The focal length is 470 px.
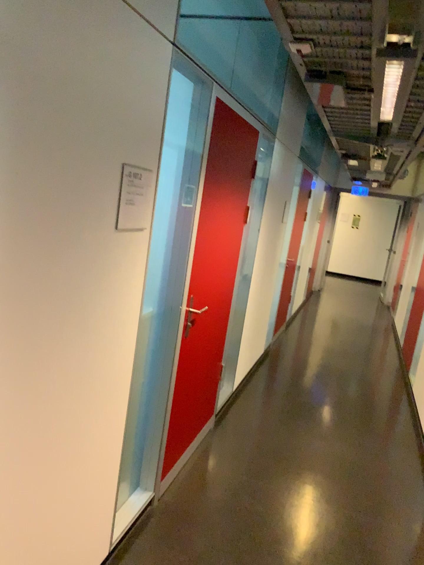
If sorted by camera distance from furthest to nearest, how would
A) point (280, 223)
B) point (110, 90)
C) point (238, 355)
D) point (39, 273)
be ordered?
point (280, 223), point (238, 355), point (110, 90), point (39, 273)

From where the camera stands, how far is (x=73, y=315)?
142 centimetres

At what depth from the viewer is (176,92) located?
211 cm

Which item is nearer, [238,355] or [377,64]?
[377,64]

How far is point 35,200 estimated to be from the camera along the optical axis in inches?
45.2

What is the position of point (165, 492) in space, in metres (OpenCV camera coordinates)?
(-0.25, 1.19, 2.60)

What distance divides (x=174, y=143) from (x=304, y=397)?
9.33 feet

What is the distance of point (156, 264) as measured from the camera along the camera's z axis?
225 centimetres

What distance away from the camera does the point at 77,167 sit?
4.22 feet

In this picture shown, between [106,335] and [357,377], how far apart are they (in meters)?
3.80

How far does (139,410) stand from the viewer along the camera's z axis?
231 centimetres

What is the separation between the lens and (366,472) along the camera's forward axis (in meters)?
3.13

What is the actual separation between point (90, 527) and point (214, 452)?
1371 mm

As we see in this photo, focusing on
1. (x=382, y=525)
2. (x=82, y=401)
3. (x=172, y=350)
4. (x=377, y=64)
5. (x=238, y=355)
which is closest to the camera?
(x=82, y=401)

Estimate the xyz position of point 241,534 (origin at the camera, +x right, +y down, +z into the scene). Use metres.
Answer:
(0.15, 1.29, 2.35)

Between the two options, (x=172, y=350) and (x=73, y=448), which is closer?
(x=73, y=448)

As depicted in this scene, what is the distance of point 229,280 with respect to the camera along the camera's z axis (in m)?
3.15

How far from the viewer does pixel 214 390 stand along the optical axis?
337 cm

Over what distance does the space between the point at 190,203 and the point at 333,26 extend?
0.94 meters

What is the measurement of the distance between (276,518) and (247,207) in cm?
201

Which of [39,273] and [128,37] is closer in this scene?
[39,273]

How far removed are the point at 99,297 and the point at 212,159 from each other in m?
1.11

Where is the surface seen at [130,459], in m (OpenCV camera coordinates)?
(-0.38, 0.86, 2.21)
